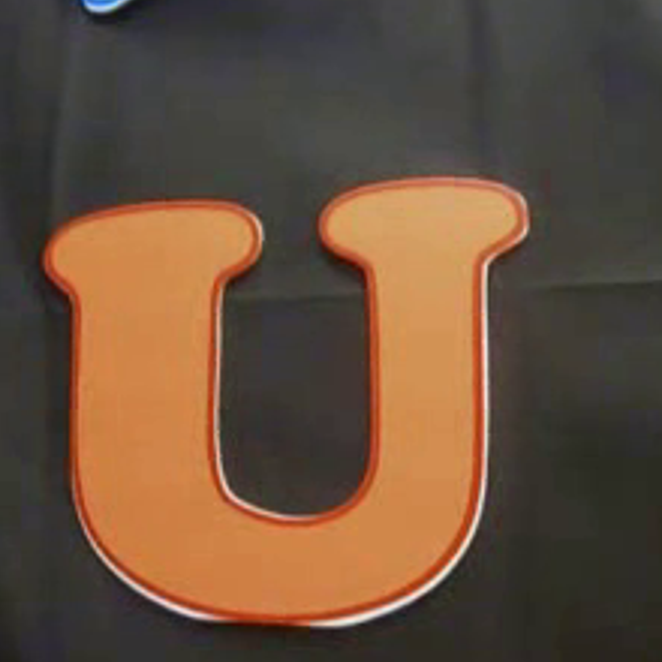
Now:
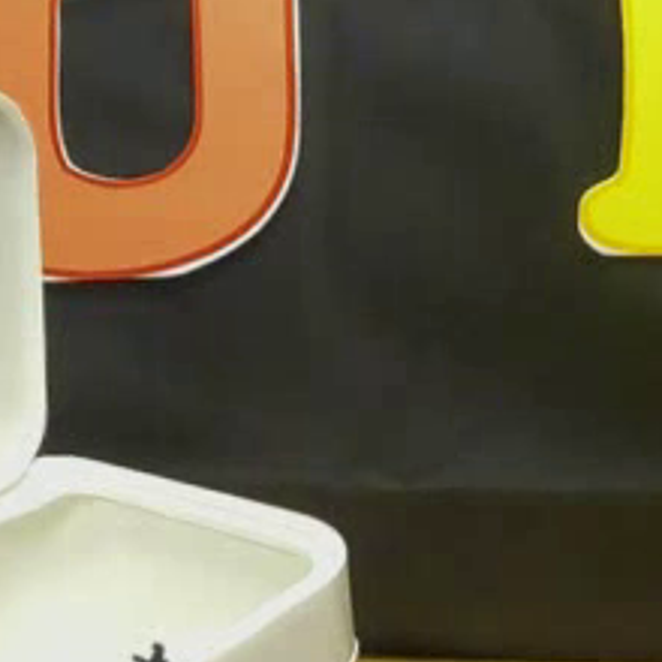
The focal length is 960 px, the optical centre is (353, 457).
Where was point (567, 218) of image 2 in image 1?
out of view
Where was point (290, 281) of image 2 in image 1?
[468, 628]
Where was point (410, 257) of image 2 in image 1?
[603, 608]
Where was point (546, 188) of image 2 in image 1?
out of view
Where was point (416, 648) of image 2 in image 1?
out of view
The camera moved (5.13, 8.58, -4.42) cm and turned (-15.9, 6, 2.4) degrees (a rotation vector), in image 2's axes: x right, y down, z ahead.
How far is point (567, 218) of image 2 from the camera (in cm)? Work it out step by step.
In image 1: out of view, so can't triangulate
Estimated depth: about 56.7 cm
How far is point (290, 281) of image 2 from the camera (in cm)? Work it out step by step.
In image 1: (468, 628)
Lens distortion: too large to triangulate
Estimated depth: about 61.6 cm
